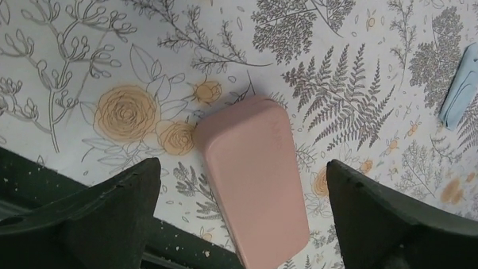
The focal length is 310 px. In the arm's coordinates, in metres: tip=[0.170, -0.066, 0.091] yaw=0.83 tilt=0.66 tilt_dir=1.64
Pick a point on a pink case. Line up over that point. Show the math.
Pink case: pixel (245, 144)
Going straight down, the gripper lands at: (186, 108)
Gap right in the picture ≈ 0.030 m
Gap up in the picture ≈ -0.020 m
Picture right, in the arm's axes = (cos(yaw), sin(yaw)) = (cos(0.83), sin(0.83)) = (0.675, 0.738)
Picture up, in the arm's axes = (-sin(yaw), cos(yaw)) = (-0.738, 0.675)
Move = gap right × picture right + gap up × picture up = 0.030 × (0.675, 0.738) + (-0.020) × (-0.738, 0.675) = (0.035, 0.009) m
Target = tip + move = (0.170, -0.066) + (0.035, 0.009) = (0.205, -0.057) m
Distance to move = √(0.035² + 0.009²) = 0.036 m
Lined up to begin with (within 0.02 m)? 0.036 ≥ 0.02, so no
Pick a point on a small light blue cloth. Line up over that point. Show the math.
Small light blue cloth: pixel (468, 77)
Going straight down, the gripper lands at: (186, 108)
Gap right in the picture ≈ 0.343 m
Gap up in the picture ≈ -0.015 m, ignoring height (the point only appears above the landing spot because of the viewpoint)
Picture right, in the arm's axes = (cos(yaw), sin(yaw)) = (cos(0.83), sin(0.83)) = (0.675, 0.738)
Picture up, in the arm's axes = (-sin(yaw), cos(yaw)) = (-0.738, 0.675)
Move = gap right × picture right + gap up × picture up = 0.343 × (0.675, 0.738) + (-0.015) × (-0.738, 0.675) = (0.243, 0.243) m
Target = tip + move = (0.170, -0.066) + (0.243, 0.243) = (0.413, 0.177) m
Distance to move = √(0.243² + 0.243²) = 0.344 m
Lined up to begin with (within 0.02 m)? 0.344 ≥ 0.02, so no
